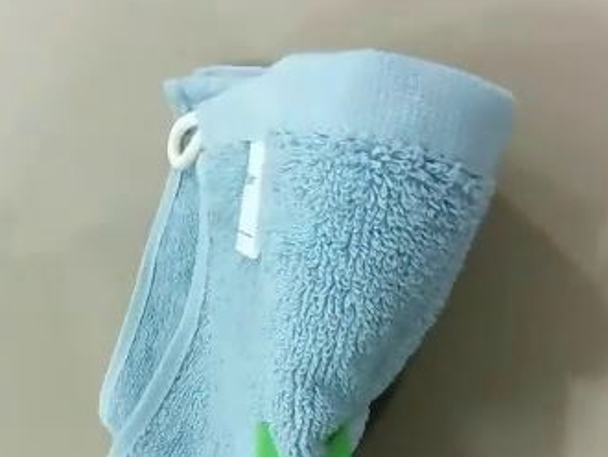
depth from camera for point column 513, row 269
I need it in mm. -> Roughly 204 mm.
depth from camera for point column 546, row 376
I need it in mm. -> Roughly 194 mm.
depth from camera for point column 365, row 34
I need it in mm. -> Roughly 240 mm.
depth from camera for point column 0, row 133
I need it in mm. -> Roughly 396 mm.
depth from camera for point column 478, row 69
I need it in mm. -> Roughly 213 mm.
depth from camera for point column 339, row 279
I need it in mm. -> Roughly 136 mm.
